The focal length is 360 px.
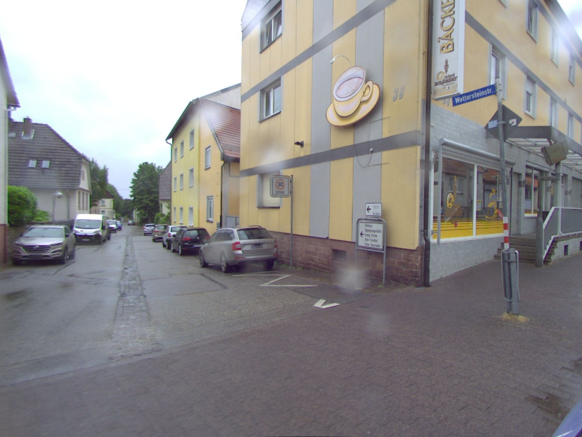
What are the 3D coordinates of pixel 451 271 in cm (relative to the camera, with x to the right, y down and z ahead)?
(387, 123, 852)

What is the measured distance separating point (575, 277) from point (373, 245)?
4588mm

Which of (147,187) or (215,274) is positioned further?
(147,187)

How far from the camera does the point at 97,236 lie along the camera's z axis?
29633 millimetres

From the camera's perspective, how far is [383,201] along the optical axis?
26.8 feet

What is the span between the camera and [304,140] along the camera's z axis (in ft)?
38.3

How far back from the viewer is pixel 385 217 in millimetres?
8424

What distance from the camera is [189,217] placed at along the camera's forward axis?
2892 cm

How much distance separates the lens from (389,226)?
8.32 metres

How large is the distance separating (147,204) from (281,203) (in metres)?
74.6

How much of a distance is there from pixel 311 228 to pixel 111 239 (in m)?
34.7

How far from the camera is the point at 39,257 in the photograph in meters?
15.5

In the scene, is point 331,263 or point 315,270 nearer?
point 331,263

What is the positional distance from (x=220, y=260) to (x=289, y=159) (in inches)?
160

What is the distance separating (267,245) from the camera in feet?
37.7

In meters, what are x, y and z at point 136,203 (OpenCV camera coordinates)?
(-33.13, -3.17, 79.45)

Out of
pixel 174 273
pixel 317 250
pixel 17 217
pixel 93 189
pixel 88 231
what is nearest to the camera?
pixel 317 250

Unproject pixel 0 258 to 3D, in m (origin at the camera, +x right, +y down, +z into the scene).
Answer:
(-12.40, 1.65, 16.04)

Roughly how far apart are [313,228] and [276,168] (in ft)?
10.9

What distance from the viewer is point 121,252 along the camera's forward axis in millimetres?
22818

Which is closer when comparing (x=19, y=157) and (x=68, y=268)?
(x=68, y=268)

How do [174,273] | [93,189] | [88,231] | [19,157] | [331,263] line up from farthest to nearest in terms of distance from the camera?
[93,189] > [19,157] > [88,231] > [174,273] > [331,263]

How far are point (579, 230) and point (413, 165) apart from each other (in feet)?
28.3
